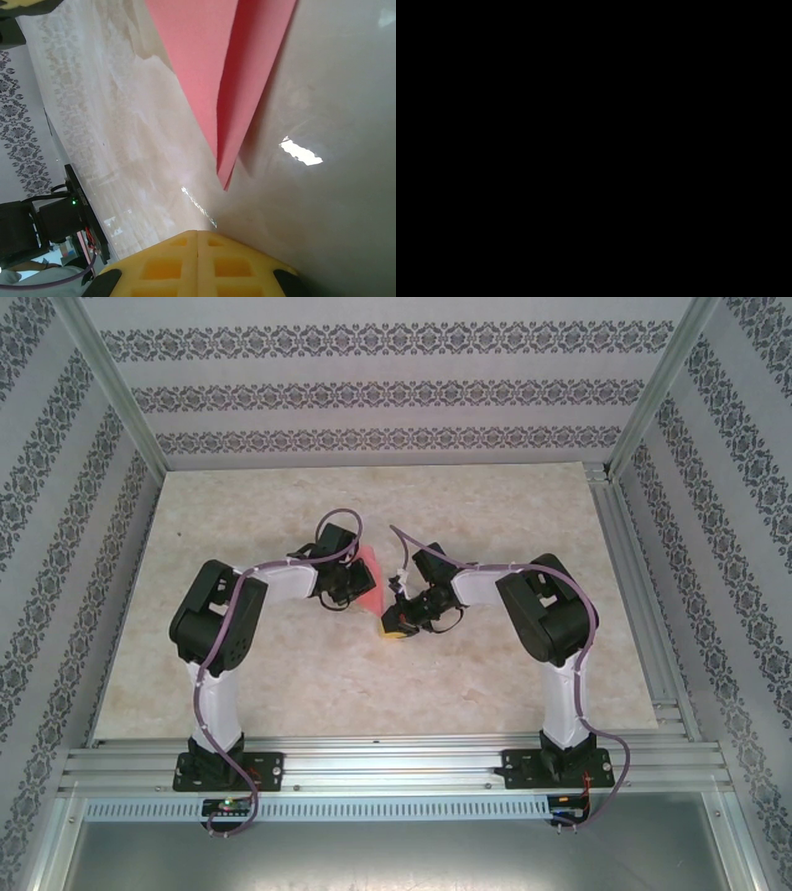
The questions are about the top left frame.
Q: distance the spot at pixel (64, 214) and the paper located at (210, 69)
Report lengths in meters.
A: 0.399 m.
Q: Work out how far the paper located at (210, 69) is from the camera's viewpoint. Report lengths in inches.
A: 2.6 in.
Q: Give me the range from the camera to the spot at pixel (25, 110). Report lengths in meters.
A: 0.547 m.
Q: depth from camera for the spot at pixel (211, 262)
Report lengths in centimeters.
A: 6.7 cm.
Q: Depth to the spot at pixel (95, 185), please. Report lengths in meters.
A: 0.287 m.
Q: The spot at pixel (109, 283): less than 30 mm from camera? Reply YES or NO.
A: NO.
